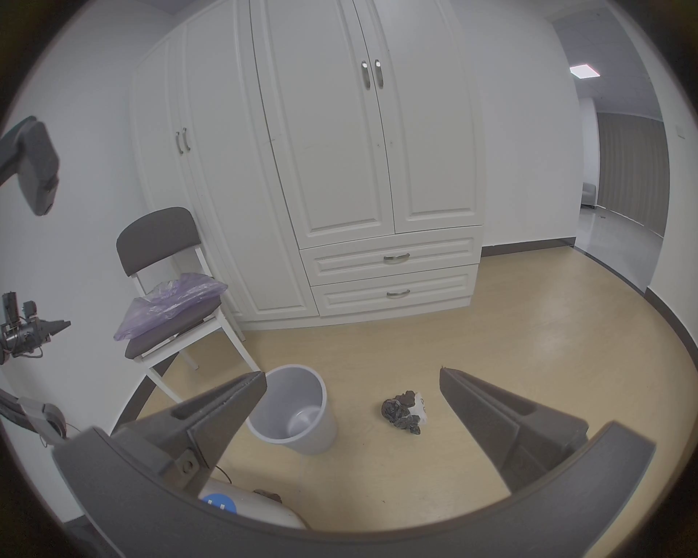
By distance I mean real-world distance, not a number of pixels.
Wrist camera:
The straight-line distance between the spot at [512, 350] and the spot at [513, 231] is 112 cm.
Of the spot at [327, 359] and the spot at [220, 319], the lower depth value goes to the spot at [220, 319].
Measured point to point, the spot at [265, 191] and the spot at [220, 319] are 49 cm apart.
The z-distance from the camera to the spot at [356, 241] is 75 cm.
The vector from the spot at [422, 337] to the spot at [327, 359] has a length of 44 cm.
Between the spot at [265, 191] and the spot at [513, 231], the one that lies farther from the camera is the spot at [513, 231].
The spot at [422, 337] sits 81 cm from the camera.
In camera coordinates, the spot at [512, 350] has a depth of 62 cm.
